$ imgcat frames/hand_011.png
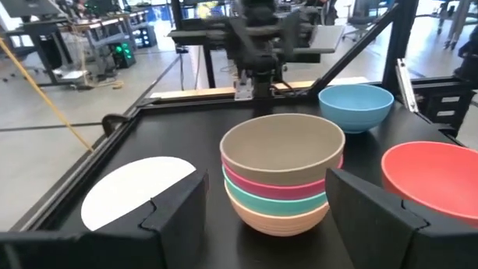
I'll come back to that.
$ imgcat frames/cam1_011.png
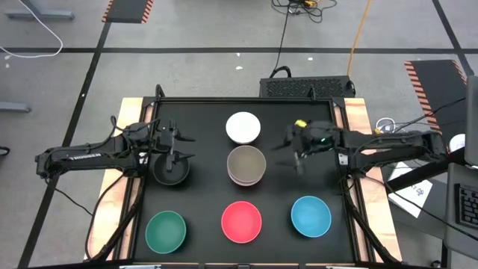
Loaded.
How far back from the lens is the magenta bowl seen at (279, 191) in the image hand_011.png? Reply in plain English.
The magenta bowl seen at (279, 191) in the image hand_011.png is at a depth of 0.254m.
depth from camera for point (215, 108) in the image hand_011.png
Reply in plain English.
The distance from the camera to point (215, 108) in the image hand_011.png is 0.718m.
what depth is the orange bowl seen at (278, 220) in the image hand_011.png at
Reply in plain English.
The range from the camera to the orange bowl seen at (278, 220) in the image hand_011.png is 0.270m.
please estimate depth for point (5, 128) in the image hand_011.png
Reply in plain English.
The camera depth at point (5, 128) in the image hand_011.png is 2.701m.
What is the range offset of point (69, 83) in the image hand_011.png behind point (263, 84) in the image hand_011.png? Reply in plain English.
The front-to-back separation from point (263, 84) in the image hand_011.png back to point (69, 83) in the image hand_011.png is 2.794m.
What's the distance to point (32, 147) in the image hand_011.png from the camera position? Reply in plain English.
The range from the camera to point (32, 147) in the image hand_011.png is 2.298m.
